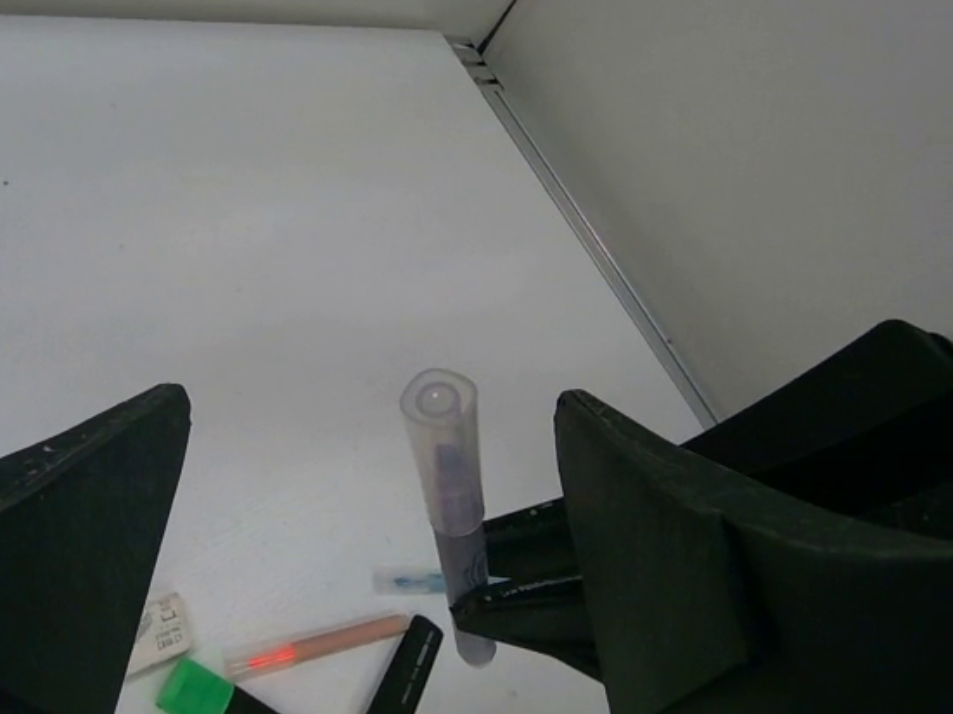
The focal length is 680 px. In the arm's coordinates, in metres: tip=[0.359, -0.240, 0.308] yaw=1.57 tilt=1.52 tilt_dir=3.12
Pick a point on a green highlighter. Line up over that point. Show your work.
Green highlighter: at (198, 697)
Going straight down, the gripper lands at: (109, 636)
Gap right in the image: about 0.048 m
Gap up in the image: about -0.027 m
Image right, in the arm's axes = (cos(yaw), sin(yaw)) = (cos(1.57), sin(1.57)) = (0.001, 1.000)
Image up, in the arm's axes = (-sin(yaw), cos(yaw)) = (-1.000, 0.001)
Move = gap right * image right + gap up * image up = 0.048 * (0.001, 1.000) + (-0.027) * (-1.000, 0.001) = (0.027, 0.048) m
New position = tip + move = (0.359, -0.240) + (0.027, 0.048) = (0.386, -0.192) m
Distance to move = sqrt(0.027^2 + 0.048^2) = 0.055 m
Lined up to begin with (within 0.02 m)? 0.055 >= 0.02, so no
